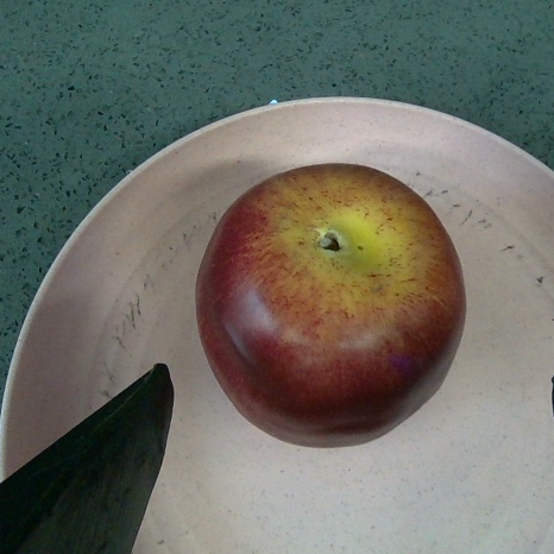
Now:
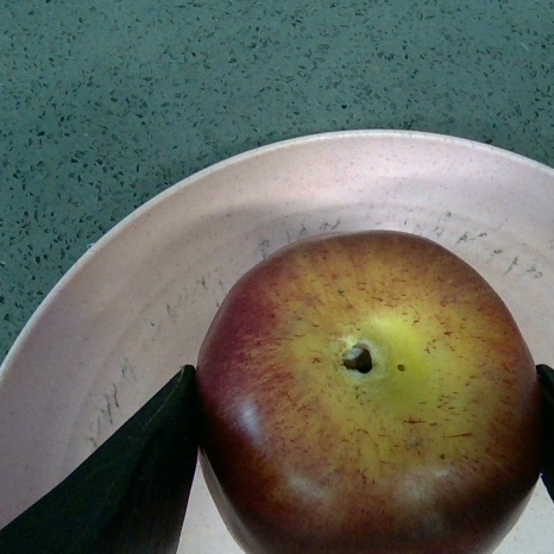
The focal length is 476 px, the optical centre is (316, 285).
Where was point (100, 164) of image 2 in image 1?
[124, 118]
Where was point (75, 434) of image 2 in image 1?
[107, 329]
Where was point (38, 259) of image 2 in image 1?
[68, 193]
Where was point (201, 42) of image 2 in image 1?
[213, 22]
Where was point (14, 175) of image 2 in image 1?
[47, 122]
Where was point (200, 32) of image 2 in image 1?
[212, 14]
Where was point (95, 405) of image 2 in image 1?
[121, 311]
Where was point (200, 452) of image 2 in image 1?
on the gripper
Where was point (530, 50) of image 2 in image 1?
[488, 51]
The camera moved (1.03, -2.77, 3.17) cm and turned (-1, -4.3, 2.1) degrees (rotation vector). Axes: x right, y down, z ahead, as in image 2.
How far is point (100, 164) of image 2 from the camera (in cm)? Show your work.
In image 1: (124, 118)
Lens distortion: small
Corrected for the turn = (124, 118) rotated by (1, 4.3, -2.1) degrees = (157, 120)
Shift in x = 157 - 100 = 57 px
Pixels from centre = 157 - 316 = -159 px
Depth = (focal length × move right - pixels from centre × move ahead) / shift = (476 × 1.03 - (-159) × 3.17) / 57 = (490.28 - (-504.03)) / 57 = 994.31 / 57 = 17.4 cm
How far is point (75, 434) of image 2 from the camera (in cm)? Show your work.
In image 1: (107, 329)
Lens distortion: small
Corrected for the turn = (107, 329) rotated by (1, 4.3, -2.1) degrees = (150, 326)
Shift in y = 326 - 434 = -108 px
Pixels from centre = 326 - 285 = 41 px
Depth = (focal length × move down - pixels from centre × move ahead) / shift = (476 × (-2.77) - 41 × 3.17) / (-108) = (-1318.52 - 129.97) / (-108) = -1448.49 / (-108) = 13.4 cm
